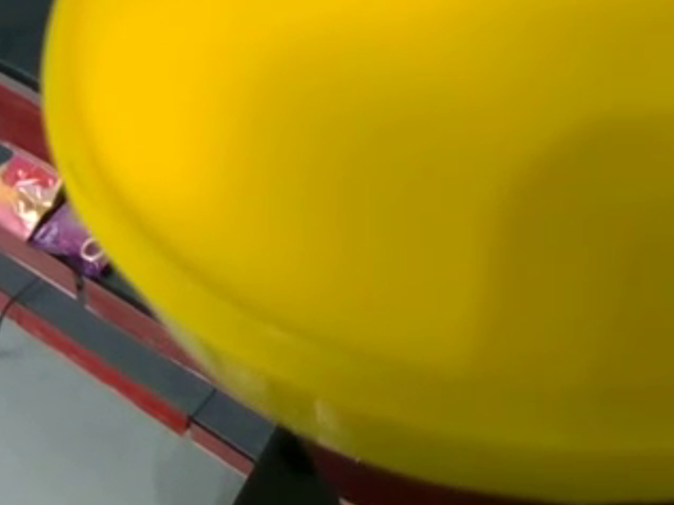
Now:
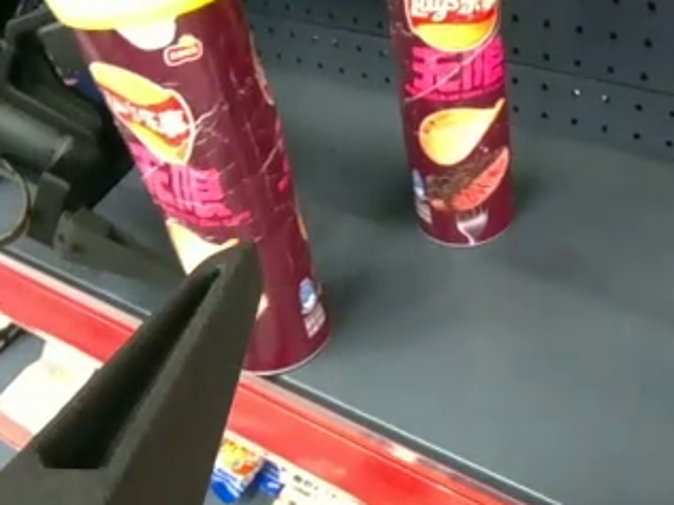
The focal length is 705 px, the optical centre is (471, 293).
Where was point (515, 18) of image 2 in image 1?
out of view
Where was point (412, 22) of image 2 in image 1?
out of view
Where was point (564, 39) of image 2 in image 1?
out of view
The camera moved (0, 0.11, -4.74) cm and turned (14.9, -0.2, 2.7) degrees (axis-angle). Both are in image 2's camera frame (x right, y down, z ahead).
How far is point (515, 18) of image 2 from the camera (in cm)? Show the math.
Match in image 1: out of view, so can't triangulate
Estimated depth ≈ 50.9 cm
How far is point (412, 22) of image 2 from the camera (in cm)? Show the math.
Match in image 1: out of view, so can't triangulate
Estimated depth ≈ 34.7 cm
